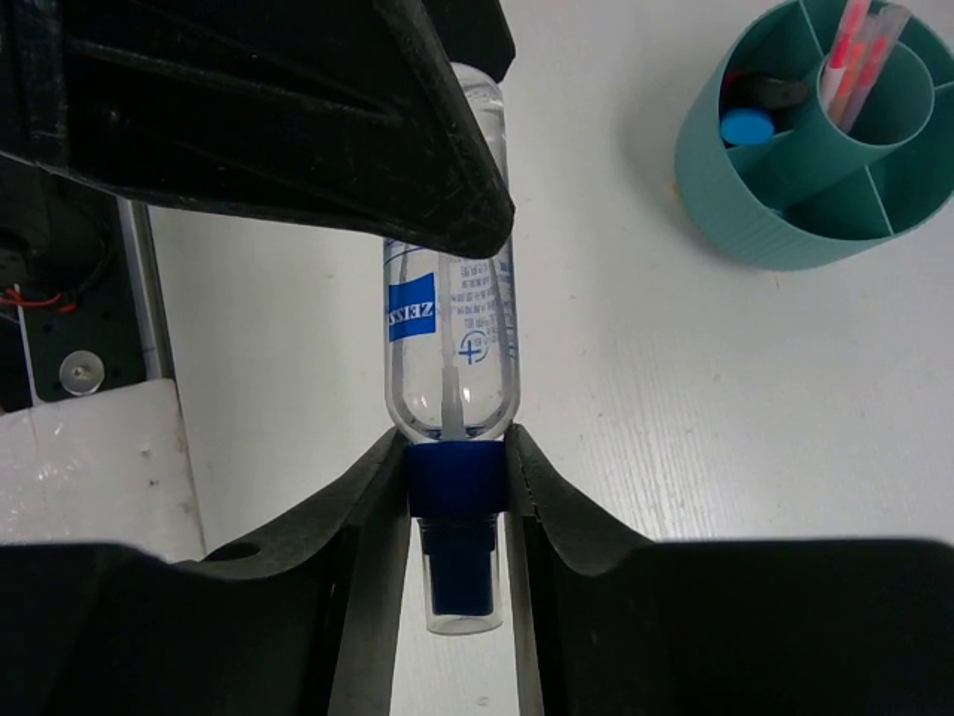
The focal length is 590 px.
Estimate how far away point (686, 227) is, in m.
0.42
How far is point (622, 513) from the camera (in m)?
0.40
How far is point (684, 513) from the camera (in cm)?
39.7
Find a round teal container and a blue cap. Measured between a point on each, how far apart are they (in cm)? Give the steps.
Round teal container: pixel (807, 200), depth ≈ 36.9 cm
Blue cap: pixel (747, 127), depth ≈ 30.4 cm
Offset in the image plane ≈ 7.0 cm
Depth offset = 36.9 − 30.4 = 6.5 cm
Total distance = √(offset in the image plane² + depth offset²) = √(7.0² + 6.5²) = 9.6 cm
